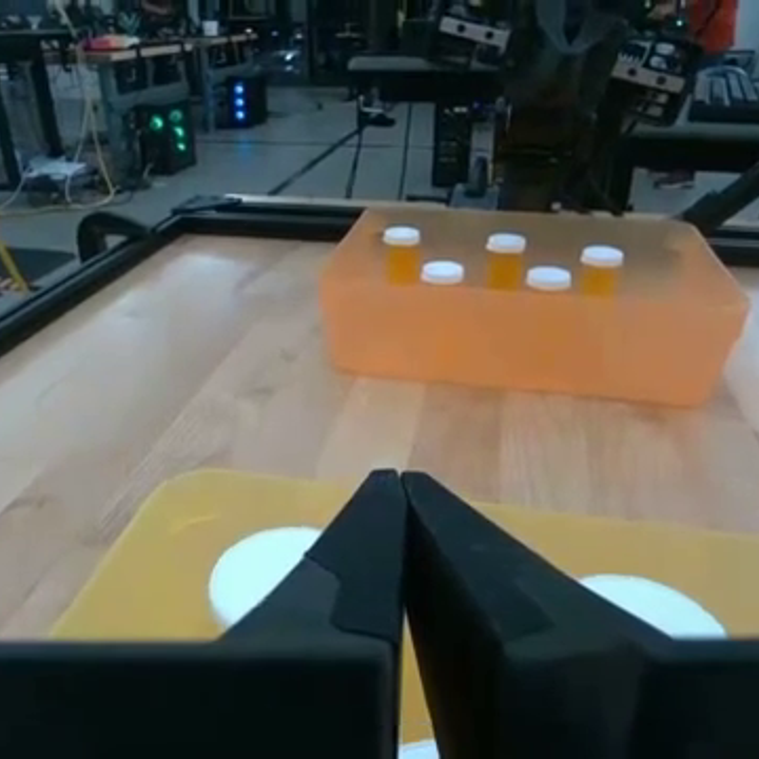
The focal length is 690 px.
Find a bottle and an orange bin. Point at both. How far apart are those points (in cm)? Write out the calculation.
Bottle: pixel (507, 245), depth ≈ 48.8 cm
Orange bin: pixel (633, 344), depth ≈ 39.3 cm
Gap across the image ≈ 9.2 cm
Depth gap = 48.8 − 39.3 = 9.5 cm
Distance = √(gap across the image² + depth gap²) = √(9.2² + 9.5²) = 13.2 cm
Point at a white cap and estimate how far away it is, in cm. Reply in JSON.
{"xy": [441, 273], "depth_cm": 43.9}
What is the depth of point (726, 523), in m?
0.315
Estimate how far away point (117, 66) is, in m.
4.308
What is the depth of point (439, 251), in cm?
51.9
